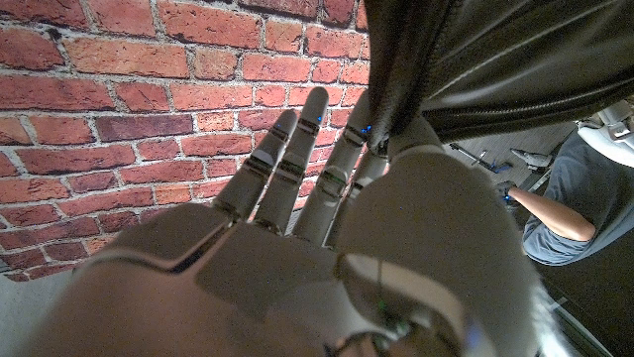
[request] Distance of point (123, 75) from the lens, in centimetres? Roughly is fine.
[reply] It's about 44 cm away.
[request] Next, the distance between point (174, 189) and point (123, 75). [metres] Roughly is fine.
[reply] Around 0.29 m, point to point.
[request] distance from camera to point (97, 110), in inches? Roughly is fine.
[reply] The depth is 18 in.
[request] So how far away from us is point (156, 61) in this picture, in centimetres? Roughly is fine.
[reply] I'd estimate 45 cm.
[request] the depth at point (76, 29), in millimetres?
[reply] Point (76, 29) sits about 380 mm away.
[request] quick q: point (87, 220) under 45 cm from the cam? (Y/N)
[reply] N
